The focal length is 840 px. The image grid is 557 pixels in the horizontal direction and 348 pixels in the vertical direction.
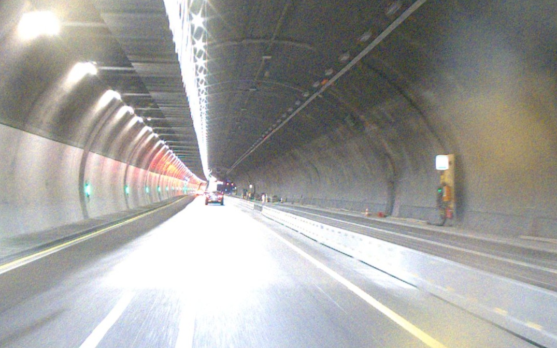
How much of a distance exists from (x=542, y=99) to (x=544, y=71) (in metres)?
1.69

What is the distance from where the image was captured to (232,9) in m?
31.3

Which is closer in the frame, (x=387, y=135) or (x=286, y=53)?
(x=286, y=53)

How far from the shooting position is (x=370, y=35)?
3228cm

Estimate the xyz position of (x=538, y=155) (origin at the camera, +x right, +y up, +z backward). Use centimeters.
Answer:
(859, 57, -2825)

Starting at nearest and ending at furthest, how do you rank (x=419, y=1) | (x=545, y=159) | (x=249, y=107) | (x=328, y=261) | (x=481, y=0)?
(x=328, y=261), (x=481, y=0), (x=419, y=1), (x=545, y=159), (x=249, y=107)

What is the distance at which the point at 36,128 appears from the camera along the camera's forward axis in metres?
26.2

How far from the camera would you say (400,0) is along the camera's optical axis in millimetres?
27293

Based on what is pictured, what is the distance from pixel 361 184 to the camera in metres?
60.6

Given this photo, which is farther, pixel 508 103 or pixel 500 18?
pixel 508 103

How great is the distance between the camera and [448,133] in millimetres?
36558

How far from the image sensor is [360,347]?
326 inches

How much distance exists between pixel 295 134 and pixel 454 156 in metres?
41.4

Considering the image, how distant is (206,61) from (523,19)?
2176 cm

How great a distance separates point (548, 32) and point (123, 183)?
123ft

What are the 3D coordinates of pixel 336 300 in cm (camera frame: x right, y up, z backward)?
(81, -168, -1167)

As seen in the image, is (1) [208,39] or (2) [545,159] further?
(1) [208,39]

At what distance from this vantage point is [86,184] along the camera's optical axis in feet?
128

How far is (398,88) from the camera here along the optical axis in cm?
3791

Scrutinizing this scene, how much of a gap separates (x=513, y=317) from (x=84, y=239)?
56.1 ft

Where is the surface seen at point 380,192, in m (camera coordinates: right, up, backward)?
(6.52, -1.14, -54.45)

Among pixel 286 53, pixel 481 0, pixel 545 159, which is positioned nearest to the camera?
pixel 481 0

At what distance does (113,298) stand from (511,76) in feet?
60.8
